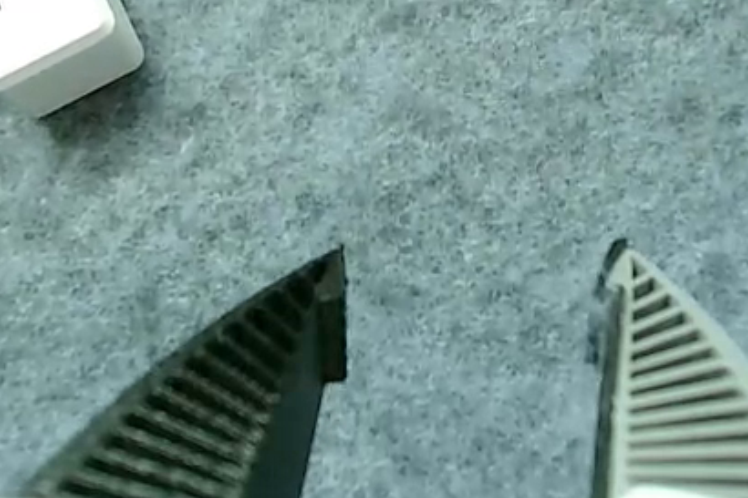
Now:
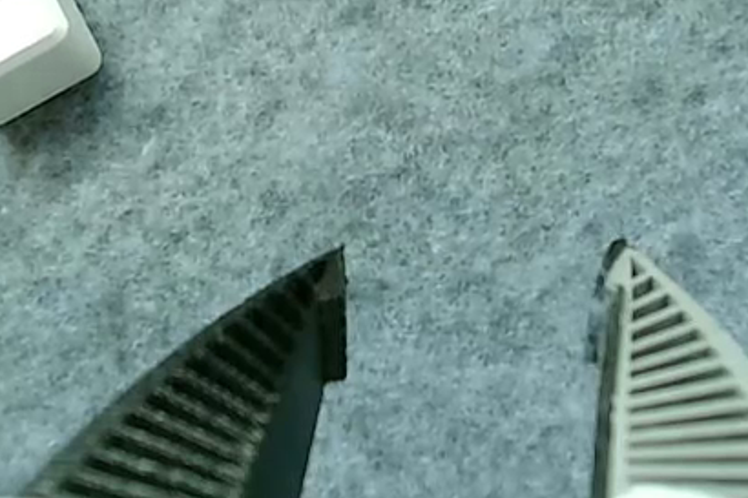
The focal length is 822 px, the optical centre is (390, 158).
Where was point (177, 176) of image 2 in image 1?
[214, 174]
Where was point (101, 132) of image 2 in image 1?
[140, 128]
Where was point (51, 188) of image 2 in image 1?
[90, 181]
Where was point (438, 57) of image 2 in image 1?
[477, 66]
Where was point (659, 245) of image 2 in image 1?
[691, 263]
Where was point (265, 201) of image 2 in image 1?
[300, 203]
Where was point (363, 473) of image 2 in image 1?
[389, 477]
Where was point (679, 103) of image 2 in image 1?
[715, 122]
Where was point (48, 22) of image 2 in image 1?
[95, 17]
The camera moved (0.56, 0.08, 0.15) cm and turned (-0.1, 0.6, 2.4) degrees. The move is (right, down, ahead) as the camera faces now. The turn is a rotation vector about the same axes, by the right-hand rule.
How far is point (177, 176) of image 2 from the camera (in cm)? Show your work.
Match in image 1: (214, 174)
Lens distortion: small
With the camera's turn undone = (214, 174) rotated by (0.1, -0.6, -2.4) degrees = (206, 180)
Parallax in x = 206 - 177 = 29 px
Pixels from centre = 206 - 390 = -184 px
Depth = (focal length * move right - pixels from centre * move ahead) / parallax = (822 * 0.56 - (-184) * 0.15) / 29 = (460.32 - (-27.6)) / 29 = 487.92 / 29 = 16.8 cm
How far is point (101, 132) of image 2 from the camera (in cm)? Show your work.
Match in image 1: (140, 128)
Lens distortion: small
With the camera's turn undone = (140, 128) rotated by (0.1, -0.6, -2.4) degrees = (129, 137)
Parallax in x = 129 - 101 = 28 px
Pixels from centre = 129 - 390 = -261 px
Depth = (focal length * move right - pixels from centre * move ahead) / parallax = (822 * 0.56 - (-261) * 0.15) / 28 = (460.32 - (-39.15)) / 28 = 499.47 / 28 = 17.8 cm
